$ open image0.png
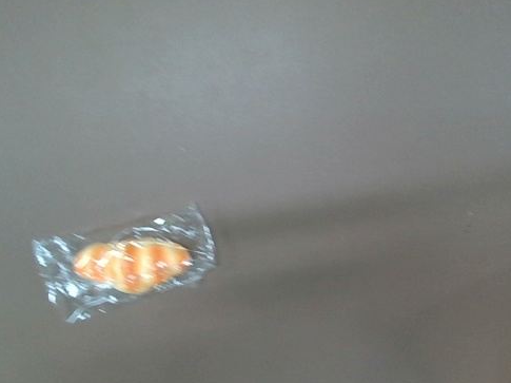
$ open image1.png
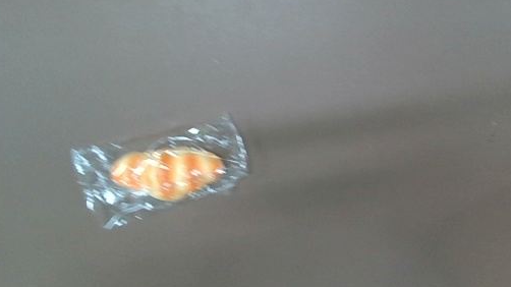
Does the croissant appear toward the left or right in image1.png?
left

